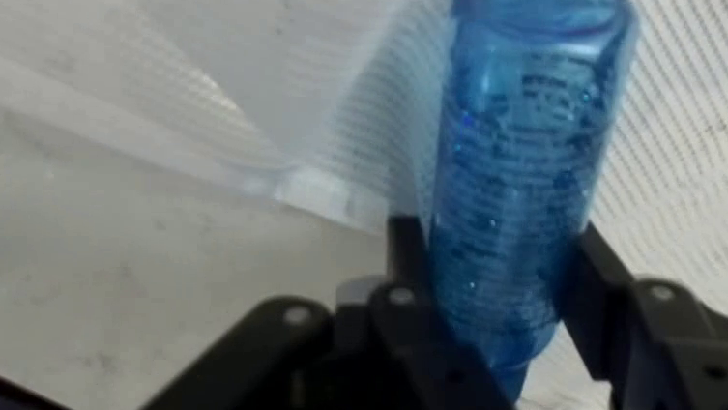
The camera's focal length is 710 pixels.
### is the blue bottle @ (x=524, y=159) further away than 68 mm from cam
Yes.

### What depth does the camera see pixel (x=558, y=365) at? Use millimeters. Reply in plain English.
The z-distance from the camera to pixel (x=558, y=365) is 225 mm.

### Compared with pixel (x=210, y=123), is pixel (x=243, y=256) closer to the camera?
No.

